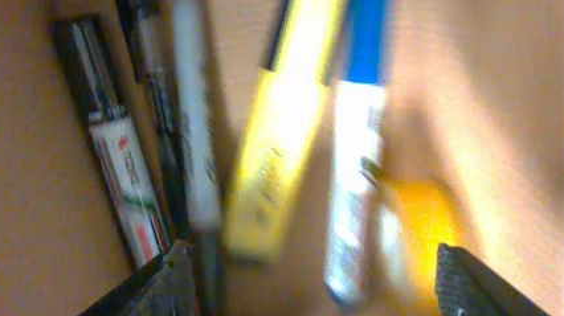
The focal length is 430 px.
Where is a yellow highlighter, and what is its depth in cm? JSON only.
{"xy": [287, 105], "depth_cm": 15.9}
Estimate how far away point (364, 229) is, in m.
0.18
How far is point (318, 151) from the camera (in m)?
0.18
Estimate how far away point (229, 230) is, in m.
0.17
